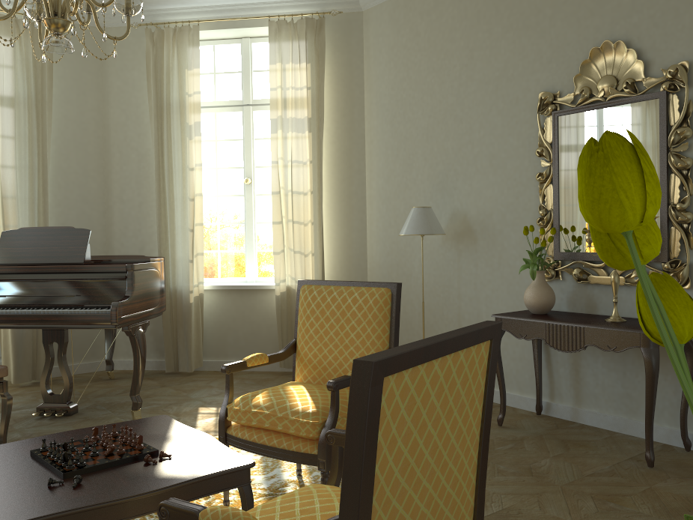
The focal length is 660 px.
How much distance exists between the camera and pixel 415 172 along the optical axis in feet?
19.2

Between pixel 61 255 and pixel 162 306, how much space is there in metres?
0.83

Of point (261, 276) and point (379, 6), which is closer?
point (379, 6)

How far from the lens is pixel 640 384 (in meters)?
4.28

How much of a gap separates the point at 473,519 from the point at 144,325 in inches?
143

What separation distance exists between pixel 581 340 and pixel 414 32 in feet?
10.4

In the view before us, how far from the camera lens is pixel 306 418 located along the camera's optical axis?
2.93m

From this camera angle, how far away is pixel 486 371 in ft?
5.88

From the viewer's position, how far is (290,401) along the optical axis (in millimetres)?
3062

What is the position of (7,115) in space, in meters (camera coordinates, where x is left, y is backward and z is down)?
(3.10, -6.08, -1.32)

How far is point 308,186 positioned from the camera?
6.35m

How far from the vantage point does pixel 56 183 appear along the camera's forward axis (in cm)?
651

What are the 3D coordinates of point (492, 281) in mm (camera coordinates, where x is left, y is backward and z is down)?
(-1150, -5216, 167)

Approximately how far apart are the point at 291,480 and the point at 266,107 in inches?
168

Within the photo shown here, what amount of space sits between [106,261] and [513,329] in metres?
3.03

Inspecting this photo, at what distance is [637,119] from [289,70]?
3356 mm

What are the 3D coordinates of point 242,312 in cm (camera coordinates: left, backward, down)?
(104, -664, 52)

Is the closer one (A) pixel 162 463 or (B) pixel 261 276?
(A) pixel 162 463

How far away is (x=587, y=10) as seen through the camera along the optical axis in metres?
4.47

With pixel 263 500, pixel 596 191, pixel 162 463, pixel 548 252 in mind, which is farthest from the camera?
pixel 548 252

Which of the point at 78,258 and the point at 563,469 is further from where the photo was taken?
the point at 78,258

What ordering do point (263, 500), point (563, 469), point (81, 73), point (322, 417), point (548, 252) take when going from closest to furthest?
point (322, 417) < point (263, 500) < point (563, 469) < point (548, 252) < point (81, 73)

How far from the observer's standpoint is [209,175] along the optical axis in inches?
274
